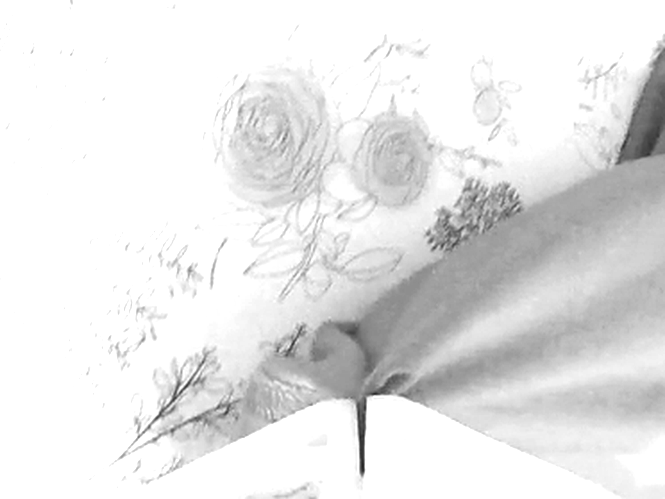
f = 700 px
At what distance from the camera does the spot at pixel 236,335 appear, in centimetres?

17.5 centimetres from the camera.

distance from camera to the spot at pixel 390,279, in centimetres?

I'd say 20.2 centimetres.

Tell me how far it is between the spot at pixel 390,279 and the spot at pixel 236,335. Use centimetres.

Looks like 5.0 centimetres.

